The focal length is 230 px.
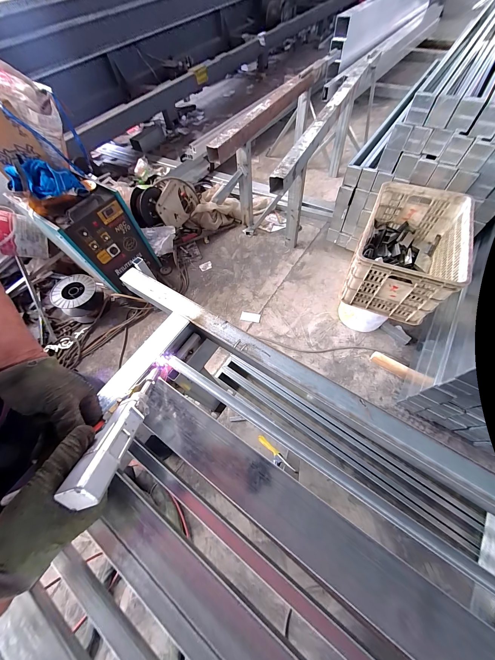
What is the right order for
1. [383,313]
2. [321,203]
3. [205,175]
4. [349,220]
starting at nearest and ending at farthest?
[383,313] → [349,220] → [321,203] → [205,175]

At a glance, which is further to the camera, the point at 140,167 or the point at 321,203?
the point at 140,167

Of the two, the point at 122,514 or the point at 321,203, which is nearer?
the point at 122,514

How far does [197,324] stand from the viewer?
48.5cm

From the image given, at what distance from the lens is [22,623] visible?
11.75 inches

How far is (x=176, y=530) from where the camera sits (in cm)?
33.2

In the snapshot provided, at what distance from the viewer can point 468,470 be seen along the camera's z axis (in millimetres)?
331

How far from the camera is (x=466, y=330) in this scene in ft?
4.00

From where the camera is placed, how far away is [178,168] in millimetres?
2280

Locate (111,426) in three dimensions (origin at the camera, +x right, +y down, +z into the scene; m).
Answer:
(-0.181, 0.129, 0.300)

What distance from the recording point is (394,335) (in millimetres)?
1318

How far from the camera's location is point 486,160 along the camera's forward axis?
3.010ft

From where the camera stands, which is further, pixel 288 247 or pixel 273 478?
pixel 288 247

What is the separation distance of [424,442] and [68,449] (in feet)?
1.62

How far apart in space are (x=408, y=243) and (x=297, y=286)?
661 mm

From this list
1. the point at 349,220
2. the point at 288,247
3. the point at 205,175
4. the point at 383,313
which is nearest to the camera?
the point at 383,313

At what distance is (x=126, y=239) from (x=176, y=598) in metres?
1.52

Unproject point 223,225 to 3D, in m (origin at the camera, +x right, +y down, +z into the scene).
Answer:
(-0.200, -0.886, 1.919)

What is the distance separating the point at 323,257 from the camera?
1677 mm

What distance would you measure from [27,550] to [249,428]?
0.41 metres

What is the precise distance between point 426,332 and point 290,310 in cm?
79.3

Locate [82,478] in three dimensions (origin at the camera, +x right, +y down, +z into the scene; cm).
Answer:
(-17.5, 15.8, 24.0)

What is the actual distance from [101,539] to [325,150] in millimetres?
2786
